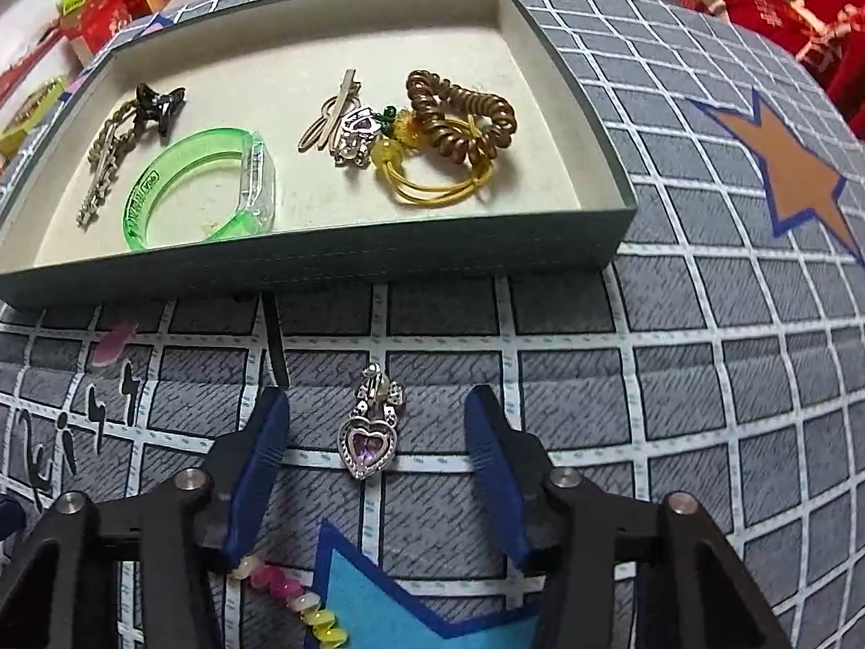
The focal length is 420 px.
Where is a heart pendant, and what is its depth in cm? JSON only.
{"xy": [365, 444], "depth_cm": 12.2}
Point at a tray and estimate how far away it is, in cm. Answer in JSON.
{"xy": [257, 67], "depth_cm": 23.5}
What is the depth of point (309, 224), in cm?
16.6
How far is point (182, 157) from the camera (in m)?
0.186
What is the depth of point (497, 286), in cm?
14.6
